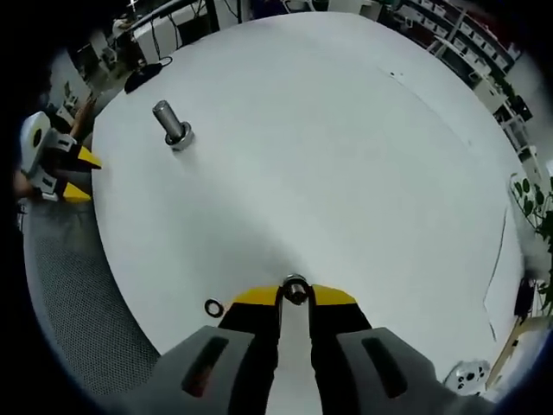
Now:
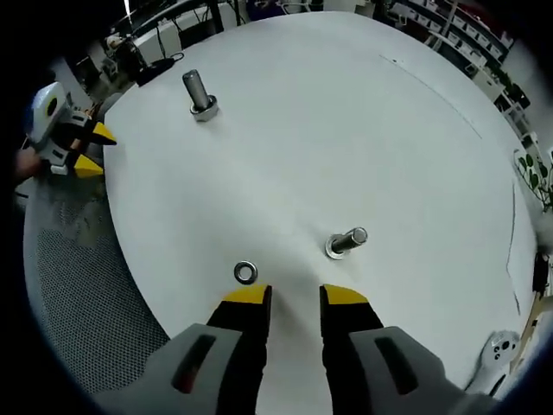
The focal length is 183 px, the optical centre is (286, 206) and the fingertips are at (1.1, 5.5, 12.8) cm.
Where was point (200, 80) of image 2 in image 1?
[172, 111]
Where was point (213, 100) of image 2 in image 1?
[187, 128]
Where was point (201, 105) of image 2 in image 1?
[175, 134]
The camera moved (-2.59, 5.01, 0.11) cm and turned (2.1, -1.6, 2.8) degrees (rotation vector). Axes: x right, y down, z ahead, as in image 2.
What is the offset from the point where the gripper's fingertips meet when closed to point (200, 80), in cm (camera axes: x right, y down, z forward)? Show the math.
In image 1: (172, 111)
Lens distortion: too large to triangulate
Estimated depth ≈ 15.0 cm
Right of the camera ≈ -9.5 cm
Down from the camera ≈ -13.9 cm
Offset = (right, down, depth) - fingertips = (-9.5, -13.9, 15.0) - (1.1, 5.5, 12.8) = (-10.6, -19.4, 2.2) cm
Between the fingers? no
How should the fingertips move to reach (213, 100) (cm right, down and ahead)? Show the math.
In image 1: (187, 128)
Lens distortion: too large to triangulate
Estimated depth ≈ 18.3 cm
Right of the camera ≈ -8.9 cm
Down from the camera ≈ -12.9 cm
Offset = (right, down, depth) - fingertips = (-8.9, -12.9, 18.3) - (1.1, 5.5, 12.8) = (-10.0, -18.4, 5.5) cm
Between the fingers? no
